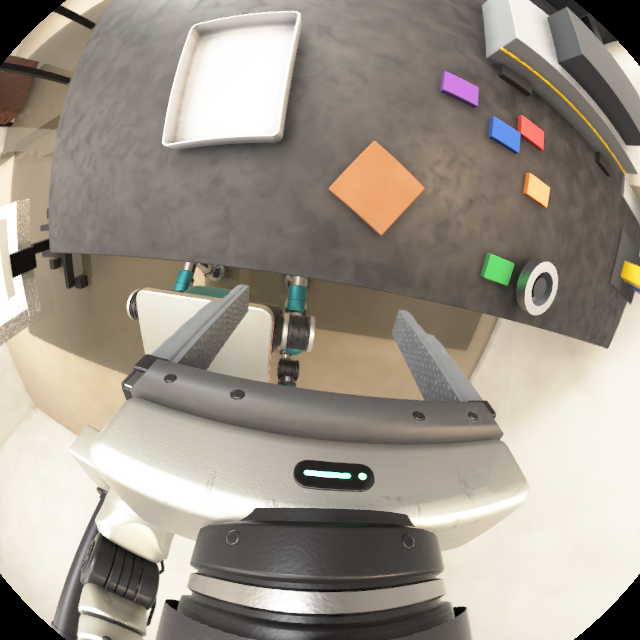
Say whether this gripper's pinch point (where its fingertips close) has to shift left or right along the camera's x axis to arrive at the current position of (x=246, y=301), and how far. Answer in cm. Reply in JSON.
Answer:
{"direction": "left", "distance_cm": 6.3}

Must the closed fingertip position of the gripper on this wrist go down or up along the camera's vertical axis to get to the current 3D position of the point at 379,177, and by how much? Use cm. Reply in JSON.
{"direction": "up", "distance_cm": 17.1}

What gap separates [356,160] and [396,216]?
0.089 meters

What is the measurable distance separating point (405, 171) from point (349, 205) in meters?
0.089

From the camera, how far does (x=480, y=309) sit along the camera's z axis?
354 millimetres

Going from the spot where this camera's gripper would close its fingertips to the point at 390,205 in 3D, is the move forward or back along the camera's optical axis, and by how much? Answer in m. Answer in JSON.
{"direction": "forward", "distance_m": 0.076}

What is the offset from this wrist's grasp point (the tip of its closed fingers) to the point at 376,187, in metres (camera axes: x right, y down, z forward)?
(0.069, -0.159, 0.067)

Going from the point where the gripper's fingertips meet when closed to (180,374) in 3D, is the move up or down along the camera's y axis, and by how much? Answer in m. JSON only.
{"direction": "down", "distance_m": 0.027}

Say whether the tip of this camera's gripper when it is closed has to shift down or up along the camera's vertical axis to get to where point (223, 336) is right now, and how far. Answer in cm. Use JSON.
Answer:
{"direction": "down", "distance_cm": 1.9}

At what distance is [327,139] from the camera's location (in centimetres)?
25.4

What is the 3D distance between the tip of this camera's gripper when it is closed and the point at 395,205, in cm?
18.5

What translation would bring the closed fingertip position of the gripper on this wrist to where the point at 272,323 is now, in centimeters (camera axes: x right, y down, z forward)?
(-10.3, 1.6, 30.7)

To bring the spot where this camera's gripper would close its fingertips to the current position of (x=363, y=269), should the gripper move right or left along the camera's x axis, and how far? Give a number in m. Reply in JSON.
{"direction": "right", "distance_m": 0.057}

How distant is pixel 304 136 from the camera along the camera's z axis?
0.252 meters

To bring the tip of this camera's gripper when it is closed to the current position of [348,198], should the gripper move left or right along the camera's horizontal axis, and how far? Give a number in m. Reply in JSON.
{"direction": "right", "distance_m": 0.033}

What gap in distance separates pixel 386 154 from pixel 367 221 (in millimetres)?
95

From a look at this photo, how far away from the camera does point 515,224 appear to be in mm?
290

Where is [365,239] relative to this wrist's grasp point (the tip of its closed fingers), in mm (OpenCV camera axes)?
(58, -99, 103)

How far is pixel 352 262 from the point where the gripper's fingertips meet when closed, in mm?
142

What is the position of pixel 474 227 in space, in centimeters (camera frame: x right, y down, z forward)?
(22.9, -13.7, 29.8)
